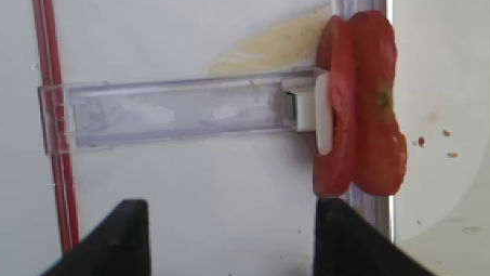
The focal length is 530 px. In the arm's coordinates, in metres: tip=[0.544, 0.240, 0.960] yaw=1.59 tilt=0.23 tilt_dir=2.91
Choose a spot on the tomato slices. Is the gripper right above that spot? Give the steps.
Tomato slices: pixel (362, 120)
Spot straight below the gripper: (209, 114)
Offset right in the picture: about 0.072 m
Offset up in the picture: about 0.005 m
Picture right, in the arm's axes = (cos(yaw), sin(yaw)) = (cos(1.59), sin(1.59)) = (-0.019, 1.000)
Picture up, in the arm's axes = (-sin(yaw), cos(yaw)) = (-1.000, -0.019)
Move = offset right * picture right + offset up * picture up = 0.072 * (-0.019, 1.000) + 0.005 * (-1.000, -0.019) = (-0.006, 0.072) m
Goal = tip + move = (0.544, 0.240) + (-0.006, 0.072) = (0.538, 0.312) m
Length of the move = sqrt((-0.006)^2 + 0.072^2) = 0.072 m
Lined up (within 0.02 m)? 0.072 >= 0.02, so no
